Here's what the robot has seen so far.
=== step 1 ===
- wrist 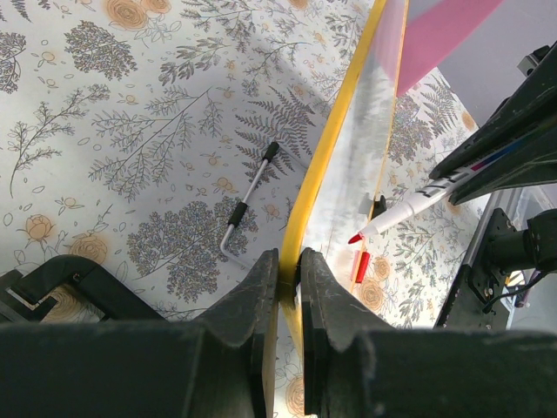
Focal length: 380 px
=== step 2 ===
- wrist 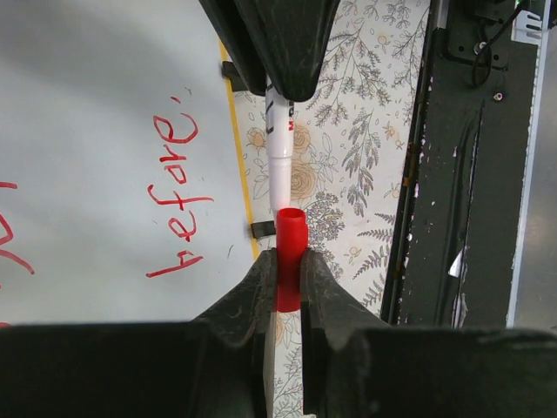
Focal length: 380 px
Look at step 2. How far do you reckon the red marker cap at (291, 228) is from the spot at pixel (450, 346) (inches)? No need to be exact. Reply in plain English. A string stretched from the red marker cap at (291, 228) to the spot at pixel (450, 346) would measure 4 in.
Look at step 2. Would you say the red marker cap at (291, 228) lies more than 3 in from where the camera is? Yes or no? yes
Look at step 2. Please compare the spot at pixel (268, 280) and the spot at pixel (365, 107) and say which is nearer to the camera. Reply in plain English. Between the spot at pixel (268, 280) and the spot at pixel (365, 107), the one closer to the camera is the spot at pixel (268, 280).
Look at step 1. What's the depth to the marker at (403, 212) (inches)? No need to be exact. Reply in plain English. The marker at (403, 212) has a depth from the camera of 7 in.
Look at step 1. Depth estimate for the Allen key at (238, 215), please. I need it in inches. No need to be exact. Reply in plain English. The estimated depth of the Allen key at (238, 215) from the camera is 15 in.
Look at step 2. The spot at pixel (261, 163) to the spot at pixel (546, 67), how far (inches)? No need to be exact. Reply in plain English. distance from the spot at pixel (261, 163) to the spot at pixel (546, 67) is roughly 13 in
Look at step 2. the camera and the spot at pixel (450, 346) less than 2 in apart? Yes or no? yes
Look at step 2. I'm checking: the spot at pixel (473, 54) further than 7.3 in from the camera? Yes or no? yes
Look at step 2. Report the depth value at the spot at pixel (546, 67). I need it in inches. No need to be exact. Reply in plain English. The spot at pixel (546, 67) sits 16 in from the camera.
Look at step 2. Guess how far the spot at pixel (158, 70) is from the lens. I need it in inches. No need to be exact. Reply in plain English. The spot at pixel (158, 70) appears at a camera distance of 11 in.
